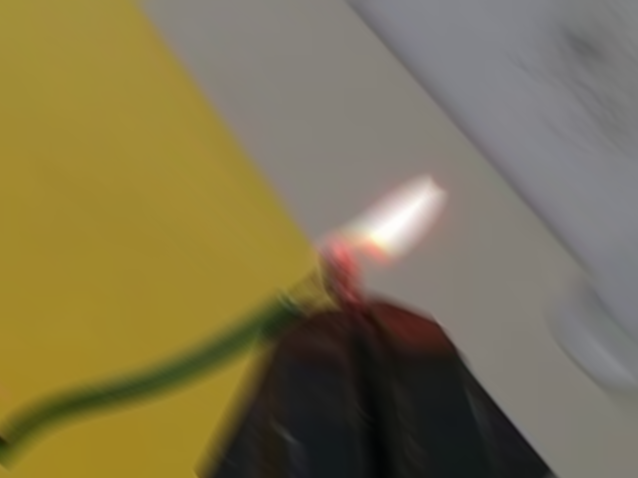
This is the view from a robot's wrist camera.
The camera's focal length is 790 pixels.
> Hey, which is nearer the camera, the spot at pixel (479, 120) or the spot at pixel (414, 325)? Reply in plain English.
The spot at pixel (414, 325) is closer.
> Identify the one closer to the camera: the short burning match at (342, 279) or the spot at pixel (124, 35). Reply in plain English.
the short burning match at (342, 279)
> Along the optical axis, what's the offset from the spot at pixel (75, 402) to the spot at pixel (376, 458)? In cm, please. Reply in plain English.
About -4.8 centimeters.
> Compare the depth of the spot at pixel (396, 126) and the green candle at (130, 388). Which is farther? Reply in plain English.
The spot at pixel (396, 126).
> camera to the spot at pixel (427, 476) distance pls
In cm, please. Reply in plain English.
Close to 6.5 centimeters.
